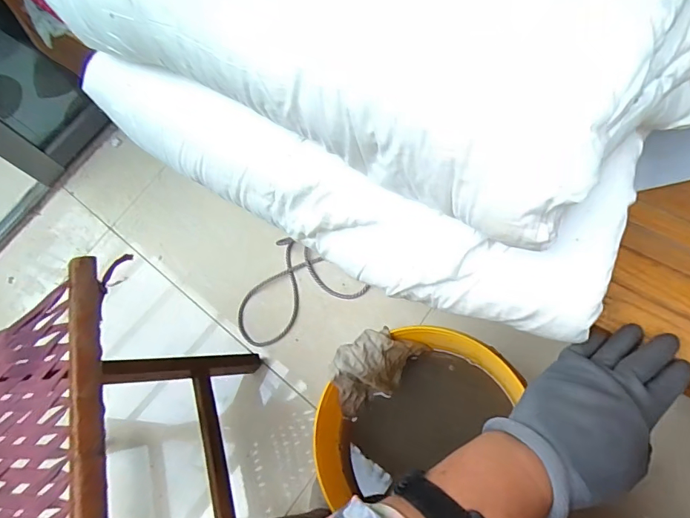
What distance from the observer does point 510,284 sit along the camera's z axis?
354 mm

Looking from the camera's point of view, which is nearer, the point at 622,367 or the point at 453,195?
the point at 453,195

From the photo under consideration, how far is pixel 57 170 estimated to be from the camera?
46.86 inches

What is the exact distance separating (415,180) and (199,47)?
7.83 inches

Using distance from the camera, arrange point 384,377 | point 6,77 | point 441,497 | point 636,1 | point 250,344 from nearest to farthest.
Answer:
point 636,1 < point 441,497 < point 384,377 < point 250,344 < point 6,77

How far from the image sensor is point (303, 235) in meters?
0.46

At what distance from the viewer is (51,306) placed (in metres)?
0.50

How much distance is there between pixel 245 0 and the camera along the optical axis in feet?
1.04

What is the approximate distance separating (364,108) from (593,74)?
5.26 inches

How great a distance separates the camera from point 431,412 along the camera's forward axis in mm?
851

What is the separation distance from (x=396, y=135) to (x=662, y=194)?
34.9 cm

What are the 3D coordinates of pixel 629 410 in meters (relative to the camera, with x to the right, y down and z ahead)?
(0.199, 0.106, 0.309)

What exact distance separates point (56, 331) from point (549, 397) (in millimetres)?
495

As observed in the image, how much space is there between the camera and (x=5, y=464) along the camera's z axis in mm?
433

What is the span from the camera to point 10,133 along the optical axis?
1.06 meters

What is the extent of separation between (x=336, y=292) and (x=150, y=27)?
594 millimetres

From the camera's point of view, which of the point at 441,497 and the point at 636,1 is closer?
the point at 636,1

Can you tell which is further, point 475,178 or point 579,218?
point 579,218

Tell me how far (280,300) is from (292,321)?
0.06 m

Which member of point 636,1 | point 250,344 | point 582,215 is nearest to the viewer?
point 636,1

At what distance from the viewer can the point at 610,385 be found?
325mm

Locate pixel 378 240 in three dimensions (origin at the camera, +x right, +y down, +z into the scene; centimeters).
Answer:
(3.1, -1.7, 40.1)

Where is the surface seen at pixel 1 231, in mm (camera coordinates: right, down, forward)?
(-856, -68, 1103)
